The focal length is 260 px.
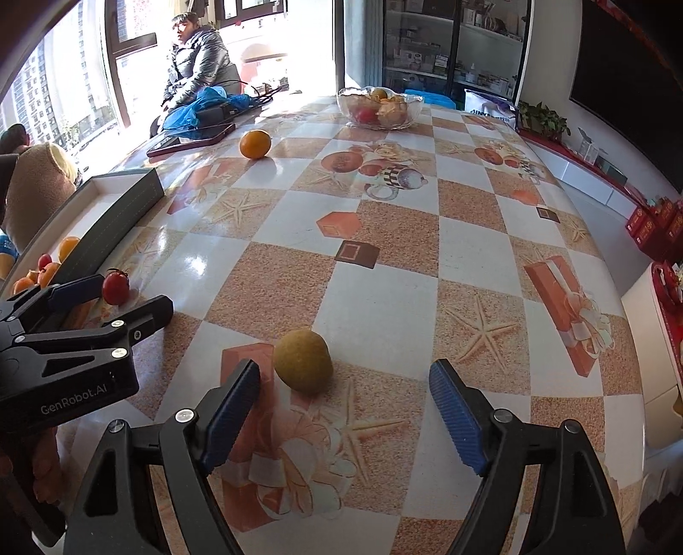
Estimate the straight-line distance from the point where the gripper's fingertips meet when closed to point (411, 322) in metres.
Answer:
0.040

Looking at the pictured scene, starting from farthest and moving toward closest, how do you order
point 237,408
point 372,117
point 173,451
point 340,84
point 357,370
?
point 340,84 → point 372,117 → point 357,370 → point 237,408 → point 173,451

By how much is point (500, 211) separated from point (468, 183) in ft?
0.153

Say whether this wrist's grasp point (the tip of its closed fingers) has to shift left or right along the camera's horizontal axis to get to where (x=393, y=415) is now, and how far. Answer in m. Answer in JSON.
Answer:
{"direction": "right", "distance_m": 0.021}

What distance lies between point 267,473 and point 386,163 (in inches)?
10.49

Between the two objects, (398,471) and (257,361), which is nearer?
(398,471)

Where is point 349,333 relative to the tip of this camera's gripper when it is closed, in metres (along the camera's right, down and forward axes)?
(0.002, -0.016, 0.002)

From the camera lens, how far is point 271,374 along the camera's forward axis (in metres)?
0.118

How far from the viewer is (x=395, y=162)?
0.804 ft

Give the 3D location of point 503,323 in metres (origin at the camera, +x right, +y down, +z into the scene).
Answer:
(0.092, 0.019, 0.133)

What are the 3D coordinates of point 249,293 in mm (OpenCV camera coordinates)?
(-55, 1, 146)

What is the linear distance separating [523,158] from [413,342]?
0.346 m

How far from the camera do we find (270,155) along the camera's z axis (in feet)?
0.844

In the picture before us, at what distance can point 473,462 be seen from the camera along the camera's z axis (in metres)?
0.061

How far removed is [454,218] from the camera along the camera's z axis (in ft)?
0.619

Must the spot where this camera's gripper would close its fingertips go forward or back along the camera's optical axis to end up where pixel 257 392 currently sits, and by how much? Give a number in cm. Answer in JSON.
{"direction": "back", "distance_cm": 2.1}

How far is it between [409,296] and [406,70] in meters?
1.825

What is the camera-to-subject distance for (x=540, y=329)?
0.421 ft

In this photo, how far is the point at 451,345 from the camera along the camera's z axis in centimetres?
12.7

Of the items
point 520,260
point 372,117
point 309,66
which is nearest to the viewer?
point 520,260

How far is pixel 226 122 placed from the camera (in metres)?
0.360

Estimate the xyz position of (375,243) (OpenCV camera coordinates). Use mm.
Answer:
(20, -32, 169)

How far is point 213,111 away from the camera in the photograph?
1.106ft

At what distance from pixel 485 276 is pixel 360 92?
35.3cm

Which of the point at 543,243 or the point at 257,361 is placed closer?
the point at 257,361

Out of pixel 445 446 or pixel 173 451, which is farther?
pixel 445 446

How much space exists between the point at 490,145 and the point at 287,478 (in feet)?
1.428
